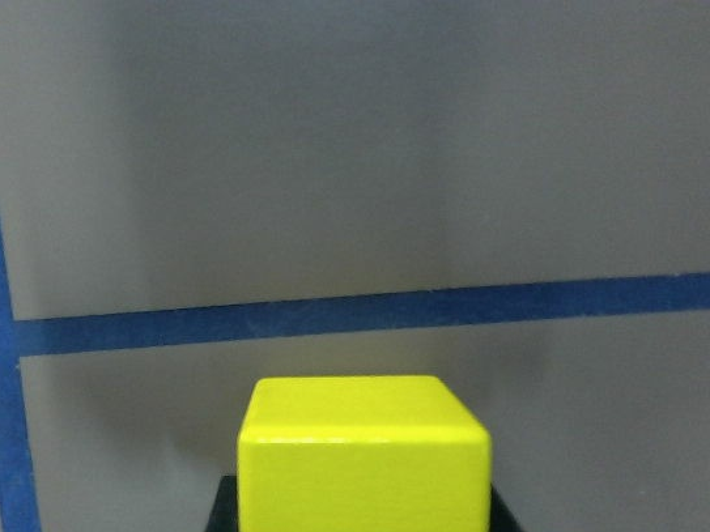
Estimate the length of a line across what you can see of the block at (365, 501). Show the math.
Physical span ≈ 5.1 cm
Opposite edges: (239, 501), (488, 501)
Span in the image = 488 − 239 = 249 px
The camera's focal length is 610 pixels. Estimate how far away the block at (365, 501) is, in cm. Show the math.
Depth = focal length × physical span / span in the image = 610 × 5.1 / 249 = 12.5 cm
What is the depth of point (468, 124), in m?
0.16
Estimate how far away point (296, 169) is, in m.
0.17
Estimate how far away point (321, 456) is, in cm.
12.5
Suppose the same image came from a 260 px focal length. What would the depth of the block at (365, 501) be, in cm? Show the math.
Depth = focal length × physical span / span in the image = 260 × 5.1 / 249 = 5.3 cm
